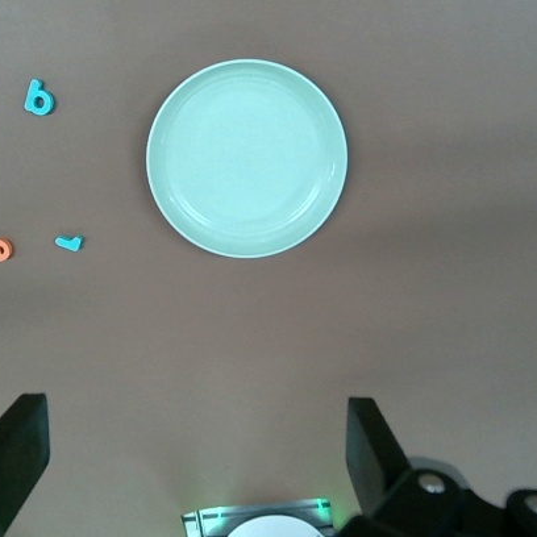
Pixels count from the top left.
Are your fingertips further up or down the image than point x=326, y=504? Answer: In the image, the fingertips appear further up.
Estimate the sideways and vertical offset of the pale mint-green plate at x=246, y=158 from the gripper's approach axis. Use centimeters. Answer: You'd move 2.5 cm right and 8.4 cm up.
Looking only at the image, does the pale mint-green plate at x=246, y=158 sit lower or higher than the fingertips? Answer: In the image, the pale mint-green plate at x=246, y=158 appears higher than the fingertips.
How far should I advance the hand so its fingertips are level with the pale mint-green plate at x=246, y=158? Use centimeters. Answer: I'd say 37.3 cm.
